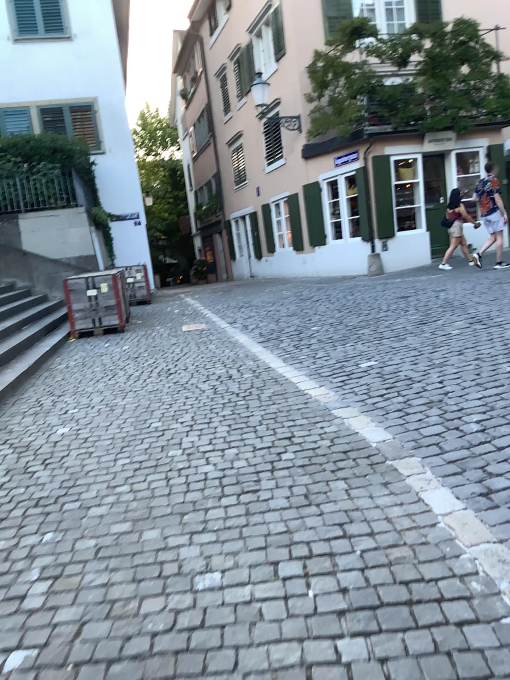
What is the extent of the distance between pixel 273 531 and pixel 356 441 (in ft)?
3.61

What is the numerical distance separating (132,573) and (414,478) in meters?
1.42

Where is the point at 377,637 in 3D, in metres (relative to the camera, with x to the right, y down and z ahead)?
(0.38, 0.94, 1.73)

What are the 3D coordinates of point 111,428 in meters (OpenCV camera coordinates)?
(-1.03, 0.69, 4.06)

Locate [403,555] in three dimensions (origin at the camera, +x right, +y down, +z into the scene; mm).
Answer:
(569, 845, 2135)

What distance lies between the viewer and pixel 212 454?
338 centimetres

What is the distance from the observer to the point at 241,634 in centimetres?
181

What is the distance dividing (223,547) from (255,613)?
0.46 metres

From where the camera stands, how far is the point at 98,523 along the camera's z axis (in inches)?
104

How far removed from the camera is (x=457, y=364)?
174 inches

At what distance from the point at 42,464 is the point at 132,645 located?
188cm

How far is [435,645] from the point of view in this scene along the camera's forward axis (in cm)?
167

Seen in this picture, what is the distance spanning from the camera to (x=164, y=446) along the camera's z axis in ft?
11.8

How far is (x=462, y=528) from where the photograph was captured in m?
2.27

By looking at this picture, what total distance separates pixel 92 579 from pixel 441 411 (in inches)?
91.0

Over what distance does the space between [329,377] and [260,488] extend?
206 centimetres

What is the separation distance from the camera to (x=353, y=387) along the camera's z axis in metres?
4.40

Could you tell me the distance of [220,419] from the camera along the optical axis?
4020 millimetres
